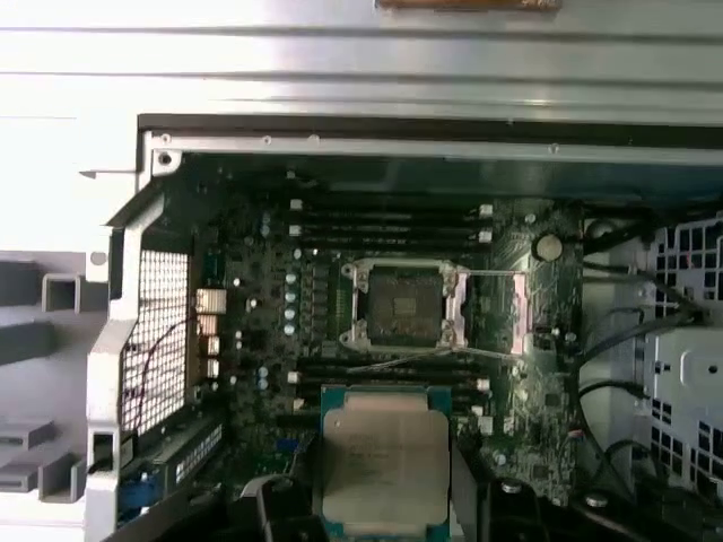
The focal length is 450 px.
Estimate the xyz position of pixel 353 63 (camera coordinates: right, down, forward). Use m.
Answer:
(-0.006, -0.185, 0.387)

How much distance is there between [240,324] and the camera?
0.366 meters

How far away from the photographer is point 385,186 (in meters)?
0.354

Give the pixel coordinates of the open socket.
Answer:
(404,306)

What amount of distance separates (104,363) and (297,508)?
16.0 cm

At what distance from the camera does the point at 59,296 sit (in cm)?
35.4

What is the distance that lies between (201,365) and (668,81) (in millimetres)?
454

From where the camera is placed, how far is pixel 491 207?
0.345 meters

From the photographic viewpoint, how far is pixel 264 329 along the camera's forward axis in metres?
0.367

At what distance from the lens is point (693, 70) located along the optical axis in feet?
1.232

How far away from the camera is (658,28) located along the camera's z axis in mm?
377

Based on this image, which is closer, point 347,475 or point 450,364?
point 347,475

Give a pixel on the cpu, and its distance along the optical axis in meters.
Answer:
(384, 459), 0.152 meters

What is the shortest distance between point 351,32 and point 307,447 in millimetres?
362

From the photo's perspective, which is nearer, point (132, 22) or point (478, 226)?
point (478, 226)

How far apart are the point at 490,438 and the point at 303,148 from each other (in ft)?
0.907

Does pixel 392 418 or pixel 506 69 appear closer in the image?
pixel 392 418

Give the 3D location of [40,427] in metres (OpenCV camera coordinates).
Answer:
(-0.271, 0.127, 0.374)

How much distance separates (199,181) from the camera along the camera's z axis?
275mm
